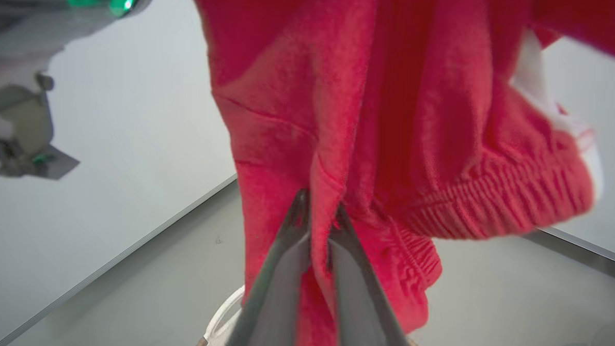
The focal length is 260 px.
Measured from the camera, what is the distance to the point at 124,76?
40.9cm

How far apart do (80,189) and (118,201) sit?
0.230 ft

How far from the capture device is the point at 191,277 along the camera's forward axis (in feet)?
1.842

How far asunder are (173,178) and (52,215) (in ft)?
0.687

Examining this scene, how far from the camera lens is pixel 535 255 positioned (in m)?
0.563

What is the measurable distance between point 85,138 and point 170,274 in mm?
337

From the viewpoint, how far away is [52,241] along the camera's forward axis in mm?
419

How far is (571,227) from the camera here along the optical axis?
0.483 m

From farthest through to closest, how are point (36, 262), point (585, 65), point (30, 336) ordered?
point (30, 336) > point (36, 262) > point (585, 65)

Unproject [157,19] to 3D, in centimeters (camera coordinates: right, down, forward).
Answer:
(-24.9, -25.5, 41.4)

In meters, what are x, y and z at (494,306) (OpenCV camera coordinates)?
(0.370, 0.265, 0.486)

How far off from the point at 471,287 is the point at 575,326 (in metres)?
0.189

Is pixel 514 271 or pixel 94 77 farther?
pixel 514 271

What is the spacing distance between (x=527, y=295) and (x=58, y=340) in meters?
0.943

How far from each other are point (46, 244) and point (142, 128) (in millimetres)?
255

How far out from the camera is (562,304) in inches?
18.79

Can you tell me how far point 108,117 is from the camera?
41.6 cm

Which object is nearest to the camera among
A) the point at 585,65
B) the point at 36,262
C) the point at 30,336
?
the point at 585,65

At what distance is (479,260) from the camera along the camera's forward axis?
563 mm

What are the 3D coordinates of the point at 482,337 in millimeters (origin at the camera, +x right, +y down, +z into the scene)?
(319, 301, 445)

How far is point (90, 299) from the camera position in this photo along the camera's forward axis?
524 mm

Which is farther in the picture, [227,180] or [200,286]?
[227,180]
